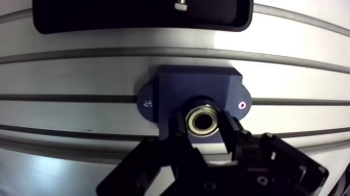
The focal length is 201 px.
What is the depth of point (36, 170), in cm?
24.1
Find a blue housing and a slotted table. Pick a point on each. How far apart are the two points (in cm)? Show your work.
Blue housing: at (177, 86), depth ≈ 17.3 cm
Slotted table: at (297, 78), depth ≈ 19.5 cm
Difference in the image plane ≈ 14.2 cm
Depth difference = 19.5 - 17.3 = 2.2 cm
Straight-line distance = √(difference in the image plane² + depth difference²) = √(14.2² + 2.2²) = 14.4 cm
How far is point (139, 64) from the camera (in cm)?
18.8
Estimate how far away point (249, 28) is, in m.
0.172
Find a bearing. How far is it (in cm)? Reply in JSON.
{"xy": [203, 119], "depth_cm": 17.5}
